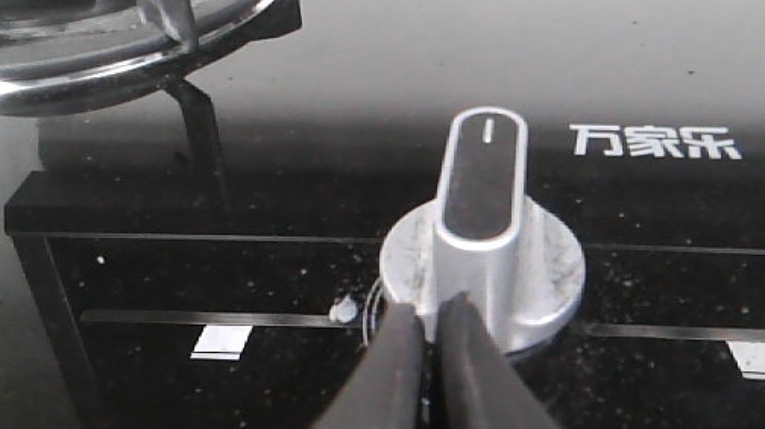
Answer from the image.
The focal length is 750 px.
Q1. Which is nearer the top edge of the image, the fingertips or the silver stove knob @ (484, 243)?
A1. the silver stove knob @ (484, 243)

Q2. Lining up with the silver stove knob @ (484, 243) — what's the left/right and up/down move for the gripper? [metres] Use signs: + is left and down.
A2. [-0.010, -0.010]

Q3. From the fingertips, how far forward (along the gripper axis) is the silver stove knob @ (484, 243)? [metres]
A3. 0.019

